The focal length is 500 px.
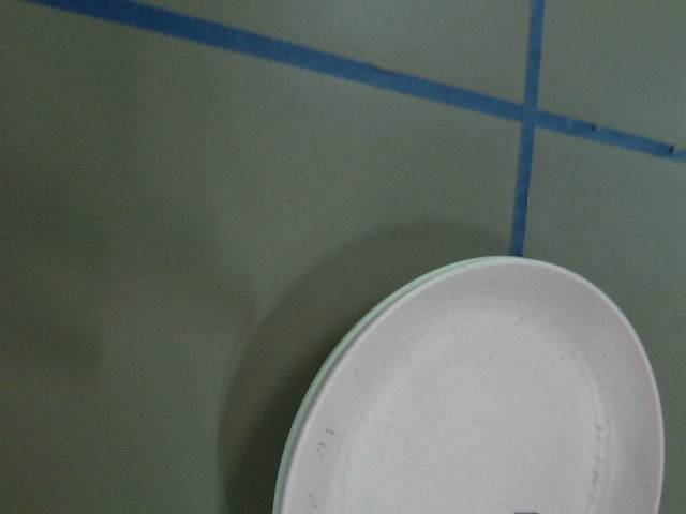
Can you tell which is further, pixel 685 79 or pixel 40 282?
pixel 685 79

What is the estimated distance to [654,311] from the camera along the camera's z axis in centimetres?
32.8

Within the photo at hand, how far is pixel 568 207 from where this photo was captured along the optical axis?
296mm

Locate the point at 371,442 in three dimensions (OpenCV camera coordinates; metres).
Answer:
(0.013, 0.085, 0.232)

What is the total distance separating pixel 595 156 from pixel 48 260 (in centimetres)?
29.5

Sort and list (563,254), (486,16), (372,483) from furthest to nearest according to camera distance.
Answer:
(563,254) → (486,16) → (372,483)

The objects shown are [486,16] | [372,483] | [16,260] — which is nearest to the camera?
[16,260]

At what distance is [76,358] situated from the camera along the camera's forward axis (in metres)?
0.197

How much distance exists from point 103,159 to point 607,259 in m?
0.285

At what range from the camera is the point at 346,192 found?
24.0cm

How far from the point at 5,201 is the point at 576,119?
0.292 m

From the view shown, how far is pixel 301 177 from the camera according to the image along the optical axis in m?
0.231

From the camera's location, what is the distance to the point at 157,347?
20.9 cm

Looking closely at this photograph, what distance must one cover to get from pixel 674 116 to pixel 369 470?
300 millimetres

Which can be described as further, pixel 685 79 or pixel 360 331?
pixel 685 79

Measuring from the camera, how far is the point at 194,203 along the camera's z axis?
0.213 m

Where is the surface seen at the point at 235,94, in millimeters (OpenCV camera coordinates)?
(-47, -72, 218)

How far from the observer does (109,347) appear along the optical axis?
20.2 centimetres

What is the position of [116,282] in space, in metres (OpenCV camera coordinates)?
(-0.092, 0.009, 0.202)

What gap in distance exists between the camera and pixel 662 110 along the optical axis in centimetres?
32.4

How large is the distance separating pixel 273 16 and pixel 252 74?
29 millimetres

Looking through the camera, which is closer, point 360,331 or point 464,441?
point 360,331

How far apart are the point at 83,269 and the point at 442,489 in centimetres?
19.5
